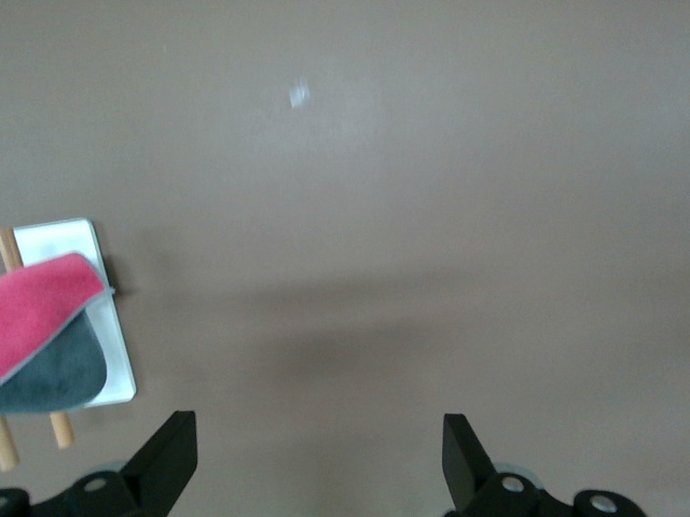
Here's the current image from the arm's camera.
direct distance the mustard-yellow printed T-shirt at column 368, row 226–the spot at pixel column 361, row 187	Not in frame
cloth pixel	column 43, row 312
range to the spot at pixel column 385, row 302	54.6 cm
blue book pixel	Not in this picture
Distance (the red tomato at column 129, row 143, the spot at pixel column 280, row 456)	Red tomato not visible
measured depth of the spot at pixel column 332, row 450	58.5 cm
